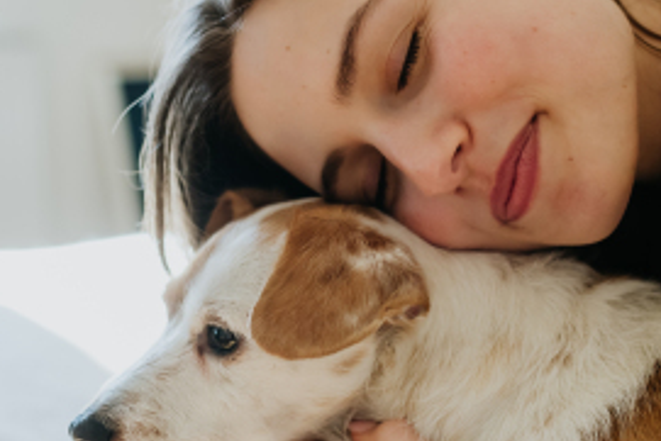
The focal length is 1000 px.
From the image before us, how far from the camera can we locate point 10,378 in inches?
57.8

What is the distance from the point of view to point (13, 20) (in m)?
4.01

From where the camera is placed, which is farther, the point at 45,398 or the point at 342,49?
the point at 45,398

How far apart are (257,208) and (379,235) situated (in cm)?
25

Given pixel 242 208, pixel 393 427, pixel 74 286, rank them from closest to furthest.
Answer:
pixel 393 427
pixel 242 208
pixel 74 286

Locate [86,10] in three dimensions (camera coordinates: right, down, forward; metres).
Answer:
(-1.02, -0.87, 4.18)

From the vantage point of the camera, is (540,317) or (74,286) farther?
(74,286)

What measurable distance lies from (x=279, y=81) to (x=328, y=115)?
66 millimetres

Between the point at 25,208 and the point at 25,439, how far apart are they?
289 cm

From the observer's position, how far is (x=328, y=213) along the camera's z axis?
3.46 ft

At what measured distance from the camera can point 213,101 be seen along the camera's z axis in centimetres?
122

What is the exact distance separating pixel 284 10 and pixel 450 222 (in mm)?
283

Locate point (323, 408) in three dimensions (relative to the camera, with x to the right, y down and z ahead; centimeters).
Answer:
(-1, 19, 100)

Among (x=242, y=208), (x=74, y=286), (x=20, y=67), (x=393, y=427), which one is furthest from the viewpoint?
(x=20, y=67)

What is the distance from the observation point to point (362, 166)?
1096 millimetres

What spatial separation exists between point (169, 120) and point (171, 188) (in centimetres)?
9

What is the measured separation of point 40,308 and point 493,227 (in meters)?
1.02

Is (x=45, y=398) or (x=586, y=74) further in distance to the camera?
(x=45, y=398)

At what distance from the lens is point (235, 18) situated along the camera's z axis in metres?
1.12

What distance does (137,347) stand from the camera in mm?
1530

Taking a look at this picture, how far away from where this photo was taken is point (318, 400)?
997 mm

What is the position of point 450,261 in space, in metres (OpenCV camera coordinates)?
(0.13, 0.04, 1.06)

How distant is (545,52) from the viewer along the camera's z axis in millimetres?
992
